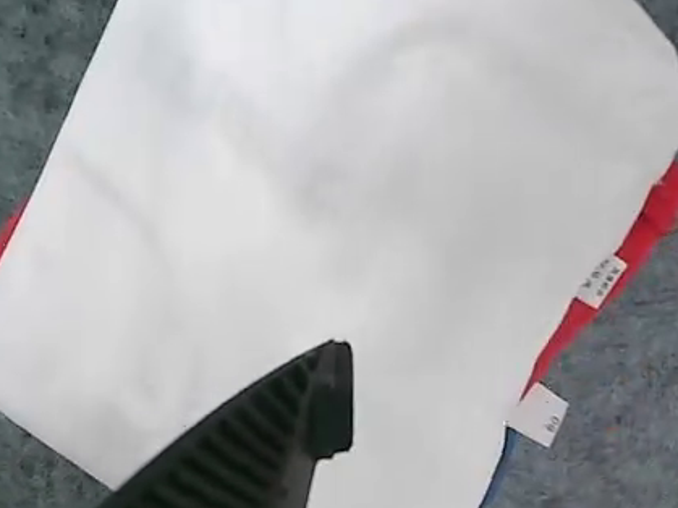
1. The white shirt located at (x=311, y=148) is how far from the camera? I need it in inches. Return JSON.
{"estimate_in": 7.6}
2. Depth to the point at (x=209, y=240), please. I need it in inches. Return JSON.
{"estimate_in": 7.9}
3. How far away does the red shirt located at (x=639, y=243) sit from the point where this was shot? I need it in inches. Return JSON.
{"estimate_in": 7.5}
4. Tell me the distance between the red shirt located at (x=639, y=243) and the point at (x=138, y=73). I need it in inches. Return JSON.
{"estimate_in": 5.6}
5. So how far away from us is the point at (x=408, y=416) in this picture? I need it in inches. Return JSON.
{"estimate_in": 7.7}
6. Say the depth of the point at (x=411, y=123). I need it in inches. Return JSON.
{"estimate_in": 7.4}
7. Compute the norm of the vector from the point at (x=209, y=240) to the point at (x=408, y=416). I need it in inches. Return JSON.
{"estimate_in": 2.8}
